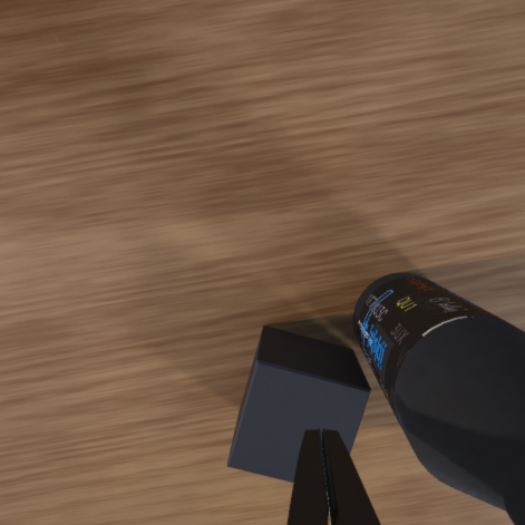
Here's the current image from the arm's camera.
How far is the bottle seen at x=494, y=410 from the end effector fingertips? Answer in inches. Reply in plain English.
Answer:
2.0 inches, roughly.
Horizontal alignment with the spot at x=52, y=506 requires moving which way, left or right? Reply in plain English.
Answer:
Should be left.
Depth reading at the block seen at x=295, y=401? Answer in inches. Reply in plain English.
Answer:
That's 7.3 inches.
Does the hand's line of travel pass the block seen at x=295, y=401 at a distance of 0.33 inches or less?
Answer:
Nope.
I need the approach-axis distance from the fingertips to the spot at x=52, y=506. Answer in inches. Reply in plain English.
Answer:
Something like 4.2 inches.
